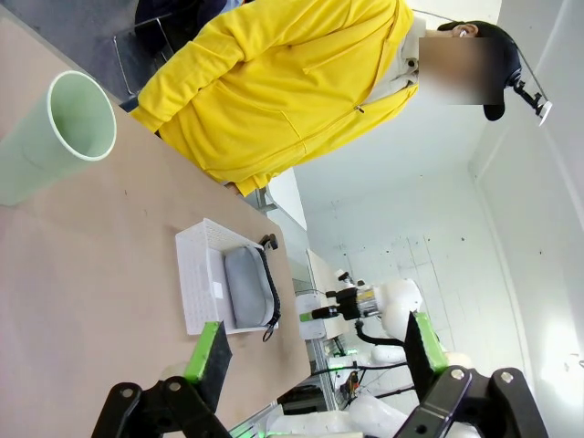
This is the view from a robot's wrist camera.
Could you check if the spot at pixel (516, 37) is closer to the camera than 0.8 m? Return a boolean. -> False
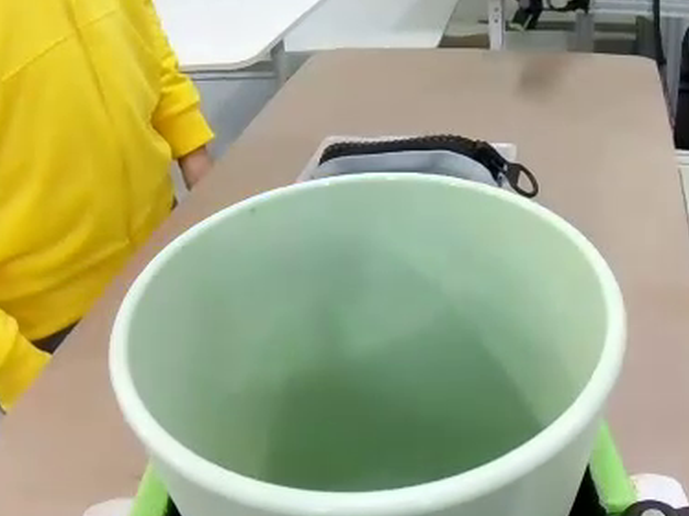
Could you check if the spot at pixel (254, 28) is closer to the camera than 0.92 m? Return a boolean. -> False
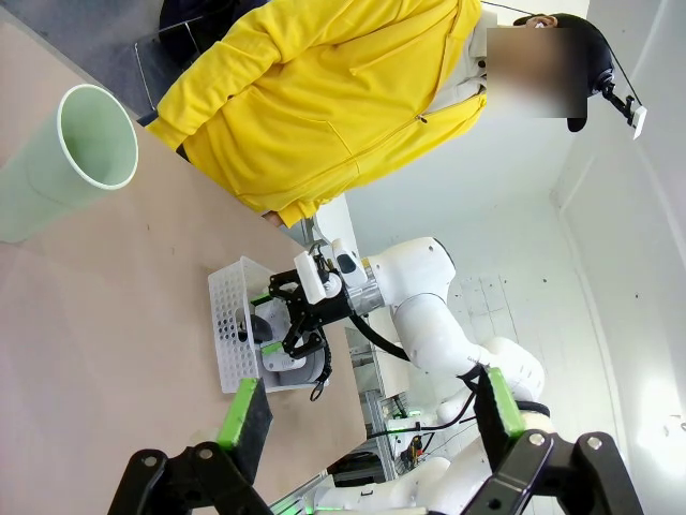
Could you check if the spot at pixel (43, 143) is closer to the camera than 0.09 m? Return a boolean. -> False
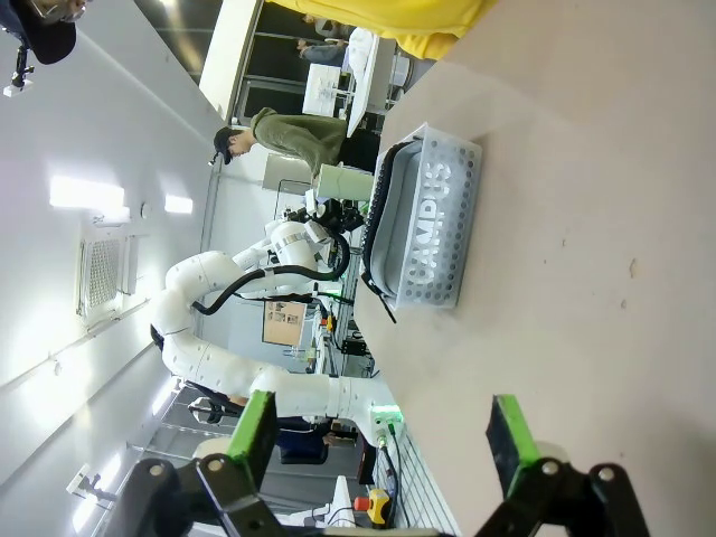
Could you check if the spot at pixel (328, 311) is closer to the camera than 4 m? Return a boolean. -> True
